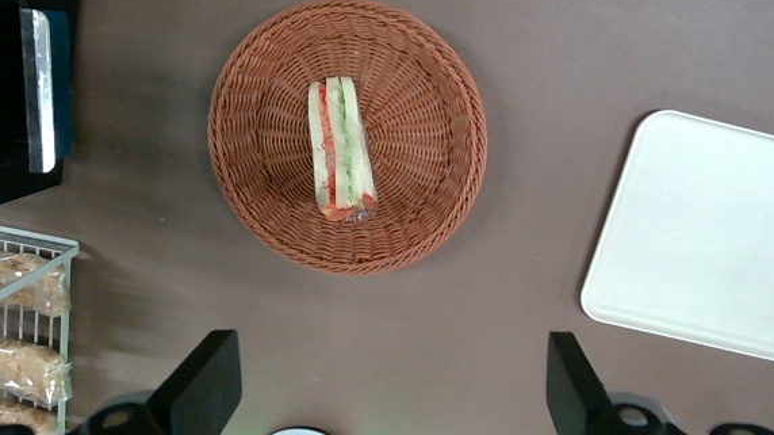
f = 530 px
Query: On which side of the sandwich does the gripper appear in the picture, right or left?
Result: right
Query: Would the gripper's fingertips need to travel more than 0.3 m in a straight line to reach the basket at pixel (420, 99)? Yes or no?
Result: yes
